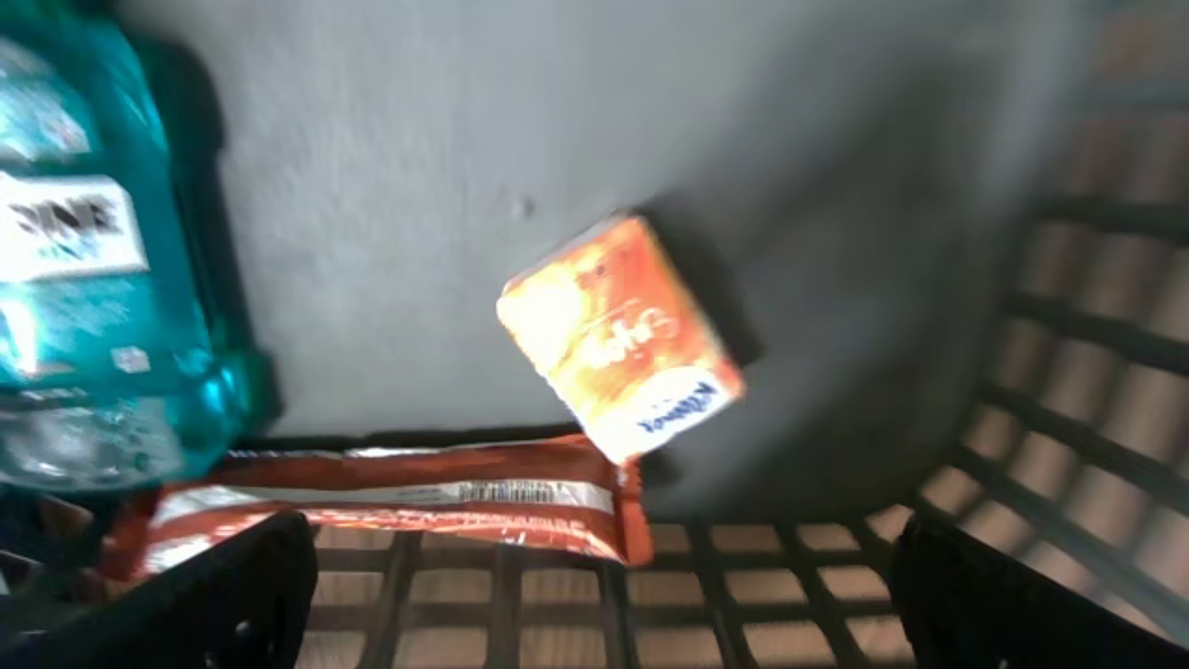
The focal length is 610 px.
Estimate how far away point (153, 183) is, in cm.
16.8
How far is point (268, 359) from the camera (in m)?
0.211
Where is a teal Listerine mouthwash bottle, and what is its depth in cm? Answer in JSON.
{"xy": [134, 372], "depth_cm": 17.6}
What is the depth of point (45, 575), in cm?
18.2
